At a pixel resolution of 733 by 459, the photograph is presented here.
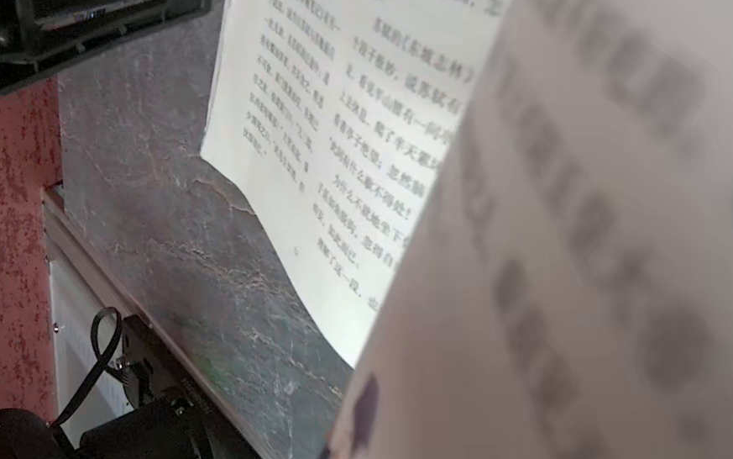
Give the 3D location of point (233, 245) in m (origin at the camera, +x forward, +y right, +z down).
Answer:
(0.296, -0.073, 0.007)

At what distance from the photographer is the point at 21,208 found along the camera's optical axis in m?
0.529

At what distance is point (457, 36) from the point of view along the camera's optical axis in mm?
153

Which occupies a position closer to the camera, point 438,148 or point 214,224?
point 438,148

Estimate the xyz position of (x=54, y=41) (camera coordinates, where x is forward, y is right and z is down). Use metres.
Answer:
(0.175, -0.106, -0.059)

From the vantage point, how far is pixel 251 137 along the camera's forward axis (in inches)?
10.20

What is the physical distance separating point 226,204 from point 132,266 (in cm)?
14.9

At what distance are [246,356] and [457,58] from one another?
209mm

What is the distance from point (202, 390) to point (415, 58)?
10.40 inches

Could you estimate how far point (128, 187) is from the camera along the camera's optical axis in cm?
38.0

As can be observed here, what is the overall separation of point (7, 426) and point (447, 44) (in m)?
0.293

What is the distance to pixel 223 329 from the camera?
0.321 metres

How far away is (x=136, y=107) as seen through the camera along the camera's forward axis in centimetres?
34.9

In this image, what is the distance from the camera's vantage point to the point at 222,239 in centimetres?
30.4

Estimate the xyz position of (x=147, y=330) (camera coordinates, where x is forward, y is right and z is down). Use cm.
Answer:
(39.6, -16.0, 6.7)

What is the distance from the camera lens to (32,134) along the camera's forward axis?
50.7 centimetres

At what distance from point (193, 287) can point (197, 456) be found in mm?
93

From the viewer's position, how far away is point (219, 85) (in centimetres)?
27.2

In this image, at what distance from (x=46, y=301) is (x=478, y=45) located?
1.957ft
